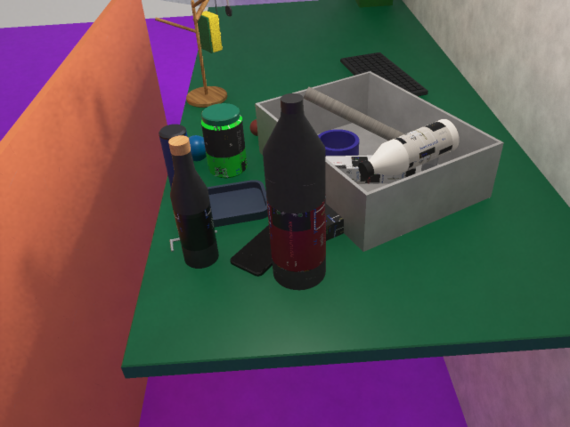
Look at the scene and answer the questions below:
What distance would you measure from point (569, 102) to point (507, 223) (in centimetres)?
24.9

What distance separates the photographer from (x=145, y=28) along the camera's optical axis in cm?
213.5

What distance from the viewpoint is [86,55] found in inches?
56.31

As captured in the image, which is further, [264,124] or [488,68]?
[488,68]

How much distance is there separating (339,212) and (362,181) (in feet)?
0.491

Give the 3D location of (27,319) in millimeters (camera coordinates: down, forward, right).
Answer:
(206, 1006, -499)

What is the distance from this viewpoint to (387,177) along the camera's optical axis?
3.409 feet

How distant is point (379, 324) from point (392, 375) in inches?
43.63

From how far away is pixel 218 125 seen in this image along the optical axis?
1022mm

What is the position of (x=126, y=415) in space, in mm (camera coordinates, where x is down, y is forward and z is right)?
(607, 1556, -476)

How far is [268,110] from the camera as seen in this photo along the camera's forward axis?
1.125 metres

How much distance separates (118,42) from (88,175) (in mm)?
588

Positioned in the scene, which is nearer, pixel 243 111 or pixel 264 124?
pixel 264 124

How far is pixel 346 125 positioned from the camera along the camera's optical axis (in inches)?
49.26

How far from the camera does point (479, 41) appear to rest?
132.7 cm

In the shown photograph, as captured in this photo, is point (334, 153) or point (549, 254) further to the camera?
point (334, 153)

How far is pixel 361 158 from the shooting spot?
1055 millimetres
